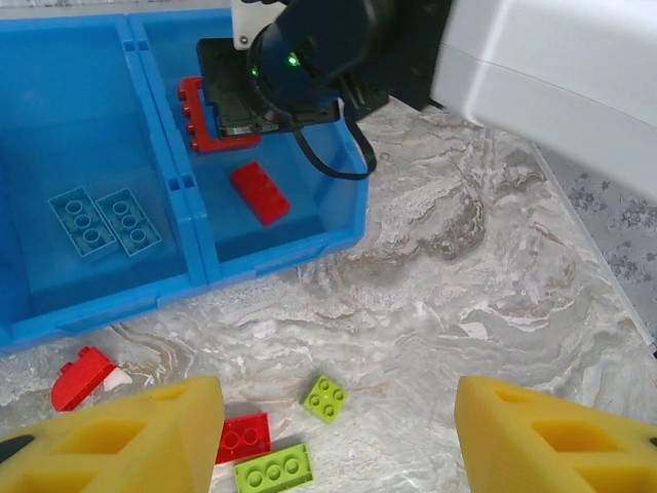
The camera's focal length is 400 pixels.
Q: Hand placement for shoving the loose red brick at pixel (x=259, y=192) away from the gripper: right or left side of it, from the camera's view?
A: right
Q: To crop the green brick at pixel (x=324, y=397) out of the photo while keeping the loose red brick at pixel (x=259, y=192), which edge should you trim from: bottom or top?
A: bottom
